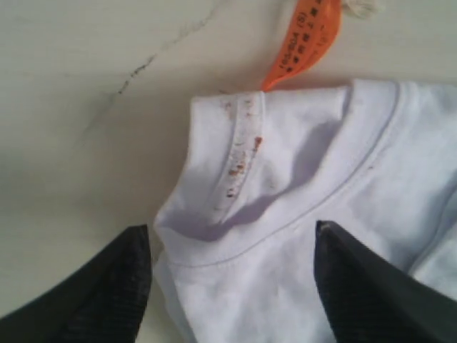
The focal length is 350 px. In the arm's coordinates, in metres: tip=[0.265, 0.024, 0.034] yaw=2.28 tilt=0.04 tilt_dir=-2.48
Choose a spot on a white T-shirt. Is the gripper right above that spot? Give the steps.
White T-shirt: at (359, 156)
Going straight down, the gripper lands at: (230, 194)
Gap right in the image ≈ 0.060 m
Gap up in the image ≈ 0.016 m
Image right, in the arm's axes = (cos(yaw), sin(yaw)) = (cos(2.28), sin(2.28)) = (-0.651, 0.759)
Image up, in the arm's axes = (-sin(yaw), cos(yaw)) = (-0.759, -0.651)
Move = gap right × image right + gap up × image up = 0.060 × (-0.651, 0.759) + 0.016 × (-0.759, -0.651) = (-0.051, 0.035) m
New position = tip + move = (0.265, 0.024) + (-0.051, 0.035) = (0.214, 0.059) m
Distance to move = √((-0.051)² + 0.035²) = 0.062 m
Lined up (within 0.02 m)? 0.062 ≥ 0.02, so no
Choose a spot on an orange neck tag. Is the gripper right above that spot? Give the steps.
Orange neck tag: at (297, 44)
Going straight down, the gripper lands at: (230, 194)
Gap right in the image ≈ 0.028 m
Gap up in the image ≈ 0.066 m
Image right, in the arm's axes = (cos(yaw), sin(yaw)) = (cos(2.28), sin(2.28)) = (-0.651, 0.759)
Image up, in the arm's axes = (-sin(yaw), cos(yaw)) = (-0.759, -0.651)
Move = gap right × image right + gap up × image up = 0.028 × (-0.651, 0.759) + 0.066 × (-0.759, -0.651) = (-0.068, -0.022) m
New position = tip + move = (0.265, 0.024) + (-0.068, -0.022) = (0.197, 0.002) m
Distance to move = √((-0.068)² + (-0.022)²) = 0.071 m
Lined up (within 0.02 m)? 0.071 ≥ 0.02, so no
